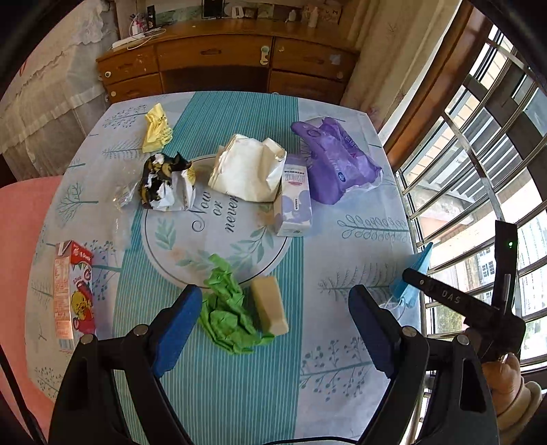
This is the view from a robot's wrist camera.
depth of the tabletop at column 342, row 359
No need to be exact. Use a full sentence.
Answer:
The image puts the tabletop at column 342, row 359 at a depth of 20 centimetres.
Is the small purple-and-white carton at column 296, row 195 less than 52 centimetres out from the lens?
Answer:
Yep.
please estimate depth for the pale yellow block at column 270, row 305
No need to be exact. Use a full sentence.
Answer:
From the lens, the pale yellow block at column 270, row 305 is about 18 centimetres away.
Ranking the spot at pixel column 103, row 281 and the spot at pixel column 114, row 204 by distance from the camera, which comes out farther? Use a full sentence.
Answer:
Of the pair the spot at pixel column 103, row 281 and the spot at pixel column 114, row 204, the one farther out is the spot at pixel column 114, row 204.
What's the 3D distance the crumpled green paper at column 229, row 312 to the small purple-and-white carton at column 296, row 195? No need to be exact. Use a full sentence.
Answer:
Taking depth into account, the crumpled green paper at column 229, row 312 and the small purple-and-white carton at column 296, row 195 are 15 centimetres apart.
Based on this photo, what's the distance between the purple plastic bag at column 337, row 161 and the yellow wrapper at column 157, row 128? No need to be exact. Use a full sentence.
Answer:
The purple plastic bag at column 337, row 161 and the yellow wrapper at column 157, row 128 sit about 27 centimetres from each other.
